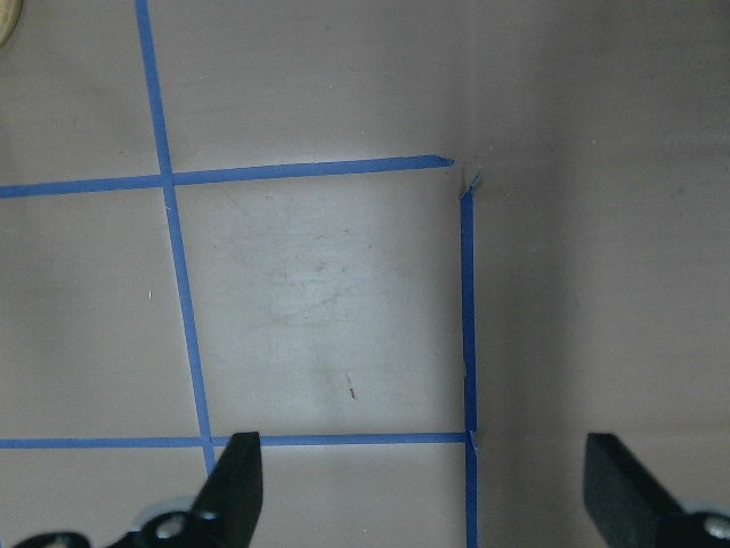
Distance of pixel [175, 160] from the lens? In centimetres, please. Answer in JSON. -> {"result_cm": 42.7}
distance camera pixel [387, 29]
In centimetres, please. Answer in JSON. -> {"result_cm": 39.1}
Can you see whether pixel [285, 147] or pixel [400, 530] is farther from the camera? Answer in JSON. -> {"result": "pixel [400, 530]"}
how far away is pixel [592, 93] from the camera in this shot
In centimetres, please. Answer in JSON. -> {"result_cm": 39.1}
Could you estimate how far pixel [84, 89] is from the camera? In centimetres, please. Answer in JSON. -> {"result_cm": 41.9}
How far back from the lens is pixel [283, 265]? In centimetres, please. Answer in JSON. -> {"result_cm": 44.1}
